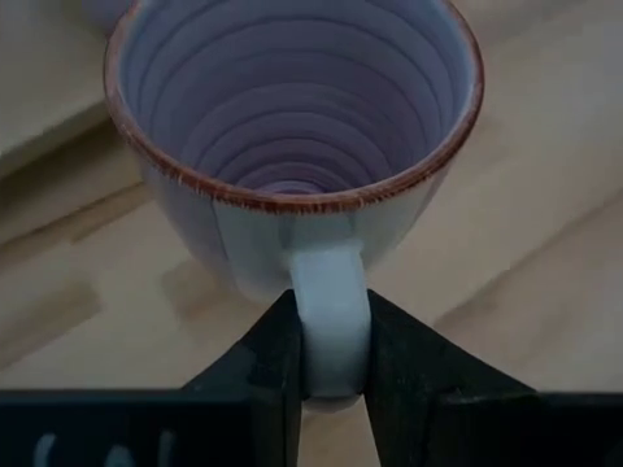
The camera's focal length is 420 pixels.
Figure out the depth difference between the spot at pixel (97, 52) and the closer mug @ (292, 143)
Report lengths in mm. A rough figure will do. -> 54 mm.
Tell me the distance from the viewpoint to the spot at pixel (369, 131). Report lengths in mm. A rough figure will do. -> 146 mm.
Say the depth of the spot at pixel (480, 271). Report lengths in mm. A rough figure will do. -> 220 mm.
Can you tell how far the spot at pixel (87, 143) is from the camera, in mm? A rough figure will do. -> 240 mm.
